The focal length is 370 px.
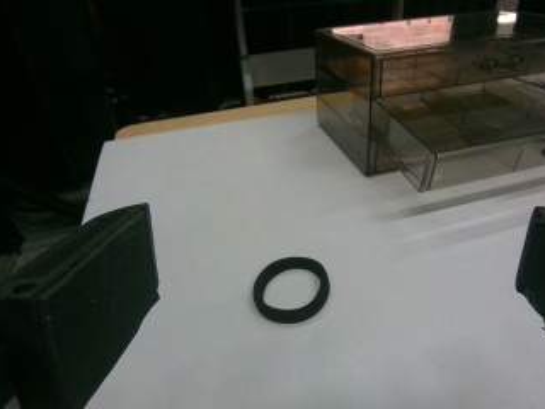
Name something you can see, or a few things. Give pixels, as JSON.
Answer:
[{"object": "drawer", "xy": [528, 128]}, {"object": "black ring", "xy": [290, 288]}]

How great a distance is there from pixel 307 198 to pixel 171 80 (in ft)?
5.323

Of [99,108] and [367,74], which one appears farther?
[99,108]

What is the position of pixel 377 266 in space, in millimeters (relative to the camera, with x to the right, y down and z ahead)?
(69, 41, 238)

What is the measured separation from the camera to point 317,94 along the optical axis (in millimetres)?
407

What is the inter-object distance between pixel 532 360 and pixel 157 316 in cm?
20.5

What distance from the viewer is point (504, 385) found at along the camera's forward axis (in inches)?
6.54

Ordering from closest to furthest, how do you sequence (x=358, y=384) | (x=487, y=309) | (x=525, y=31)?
(x=358, y=384) → (x=487, y=309) → (x=525, y=31)

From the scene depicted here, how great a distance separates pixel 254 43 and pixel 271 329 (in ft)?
6.033

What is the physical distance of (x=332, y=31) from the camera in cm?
35.8

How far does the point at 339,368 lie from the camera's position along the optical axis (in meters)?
0.184

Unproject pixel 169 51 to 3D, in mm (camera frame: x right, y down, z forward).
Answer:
(-453, -677, 1676)

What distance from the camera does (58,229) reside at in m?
1.444

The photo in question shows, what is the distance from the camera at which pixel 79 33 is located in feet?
4.209

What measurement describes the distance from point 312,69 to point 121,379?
198.5cm

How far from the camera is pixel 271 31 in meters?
1.820

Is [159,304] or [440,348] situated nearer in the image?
[440,348]

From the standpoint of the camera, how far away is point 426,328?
196 millimetres
